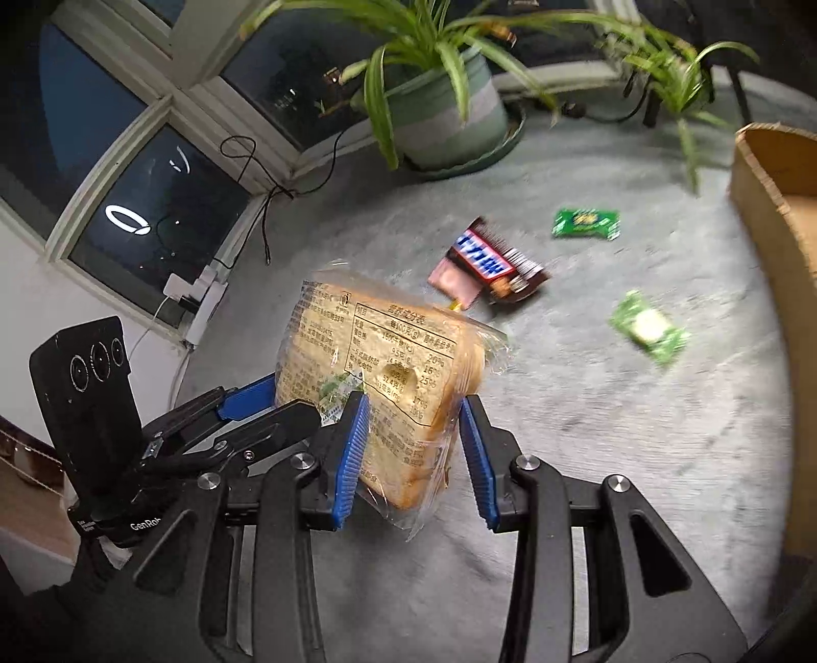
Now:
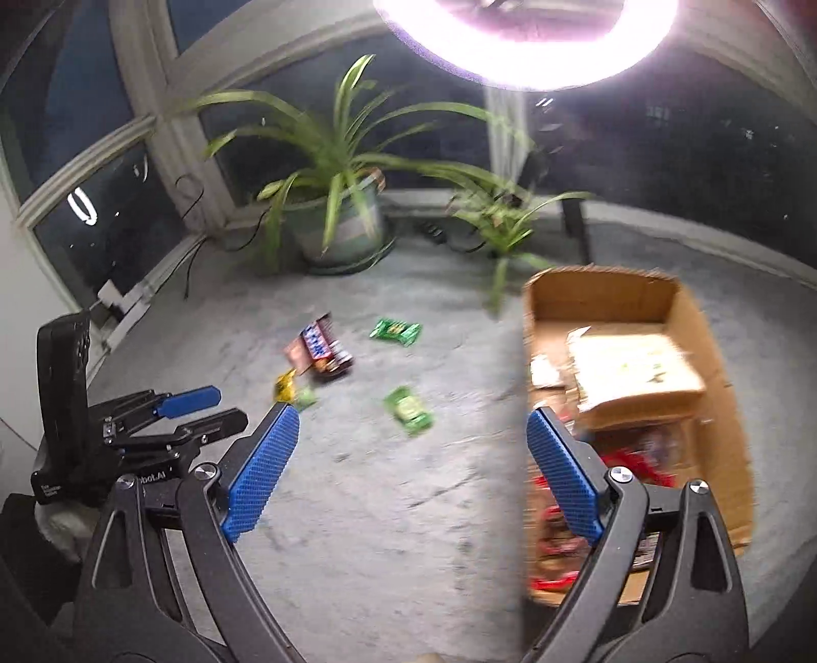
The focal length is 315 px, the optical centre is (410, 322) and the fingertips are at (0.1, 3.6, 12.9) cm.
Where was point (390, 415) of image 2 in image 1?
[626, 342]
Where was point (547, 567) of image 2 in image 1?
out of view
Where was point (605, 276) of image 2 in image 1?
out of view
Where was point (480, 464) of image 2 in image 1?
[748, 392]
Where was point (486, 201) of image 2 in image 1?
[647, 48]
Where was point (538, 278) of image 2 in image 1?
[744, 137]
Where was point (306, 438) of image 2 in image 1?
[505, 403]
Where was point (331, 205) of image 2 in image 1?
[452, 71]
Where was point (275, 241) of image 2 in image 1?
[387, 126]
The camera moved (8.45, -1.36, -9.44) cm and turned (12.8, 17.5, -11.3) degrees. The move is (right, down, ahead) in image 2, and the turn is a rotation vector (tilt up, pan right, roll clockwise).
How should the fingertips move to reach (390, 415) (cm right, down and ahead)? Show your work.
In image 1: (626, 342)
Lens distortion: too large to triangulate
Depth by eye ≈ 26.6 cm
Right of the camera ≈ -1.7 cm
Down from the camera ≈ 8.1 cm
From the fingertips = (right, down, depth) − fingertips = (-1.7, 8.1, 26.6) − (0.1, 3.6, 12.9) = (-1.8, 4.5, 13.7) cm
Between the fingers? no
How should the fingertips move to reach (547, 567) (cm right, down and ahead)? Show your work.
In image 1: out of view, so can't triangulate
Depth by eye ≈ 13.8 cm
Right of the camera ≈ 8.6 cm
Down from the camera ≈ 15.4 cm
From the fingertips = (right, down, depth) − fingertips = (8.6, 15.4, 13.8) − (0.1, 3.6, 12.9) = (8.5, 11.8, 0.9) cm
Between the fingers? no
